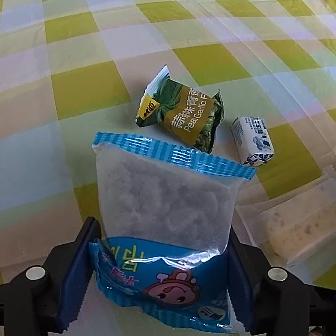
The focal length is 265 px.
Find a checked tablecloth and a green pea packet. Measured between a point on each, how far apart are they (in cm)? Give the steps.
Checked tablecloth: pixel (29, 44), depth ≈ 23.2 cm
Green pea packet: pixel (183, 119), depth ≈ 16.3 cm
Offset in the image plane ≈ 17.6 cm
Depth offset = 23.2 - 16.3 = 6.9 cm
Total distance = √(offset in the image plane² + depth offset²) = √(17.6² + 6.9²) = 18.9 cm
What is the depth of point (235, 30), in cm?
26.9
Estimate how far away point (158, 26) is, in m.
0.26
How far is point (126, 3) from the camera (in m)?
0.29
